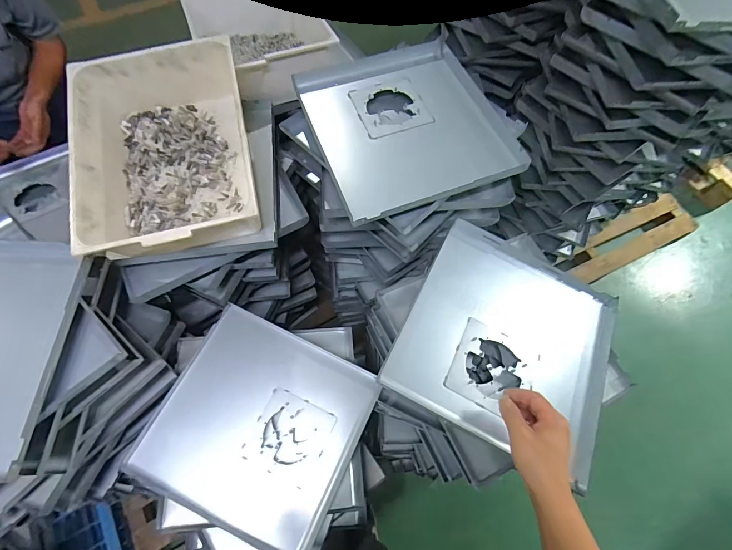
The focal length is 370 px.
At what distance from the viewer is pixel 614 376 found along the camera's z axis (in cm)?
62.8

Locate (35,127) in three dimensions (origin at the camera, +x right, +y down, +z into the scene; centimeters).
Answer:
(-79.9, -35.5, 88.7)

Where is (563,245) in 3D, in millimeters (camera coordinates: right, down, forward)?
(655, -99, 1220)

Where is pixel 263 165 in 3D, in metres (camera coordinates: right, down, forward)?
(-0.194, -0.206, 0.693)

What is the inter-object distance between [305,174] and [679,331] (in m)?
1.48

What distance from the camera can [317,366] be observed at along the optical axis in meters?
0.71

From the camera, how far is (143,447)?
0.63 m

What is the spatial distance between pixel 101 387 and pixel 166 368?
4.52 inches

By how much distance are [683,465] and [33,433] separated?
5.686ft

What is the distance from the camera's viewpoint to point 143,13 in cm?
200.7

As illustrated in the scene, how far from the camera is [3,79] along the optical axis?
87.7 centimetres

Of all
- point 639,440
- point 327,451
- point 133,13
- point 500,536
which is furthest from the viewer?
point 133,13

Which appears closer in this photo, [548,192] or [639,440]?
[548,192]

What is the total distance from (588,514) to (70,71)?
1.95 meters

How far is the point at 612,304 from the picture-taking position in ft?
2.16

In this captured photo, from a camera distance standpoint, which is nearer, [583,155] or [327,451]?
[327,451]

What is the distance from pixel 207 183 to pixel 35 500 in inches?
22.52

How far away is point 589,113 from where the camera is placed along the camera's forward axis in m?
0.84

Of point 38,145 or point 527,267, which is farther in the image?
point 38,145

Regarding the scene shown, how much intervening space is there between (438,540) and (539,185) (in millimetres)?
1113

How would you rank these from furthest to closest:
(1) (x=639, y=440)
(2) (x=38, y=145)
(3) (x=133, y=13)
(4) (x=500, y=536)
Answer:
(3) (x=133, y=13) > (1) (x=639, y=440) > (4) (x=500, y=536) > (2) (x=38, y=145)

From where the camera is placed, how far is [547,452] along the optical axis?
1.395 ft

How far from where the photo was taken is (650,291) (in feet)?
4.72
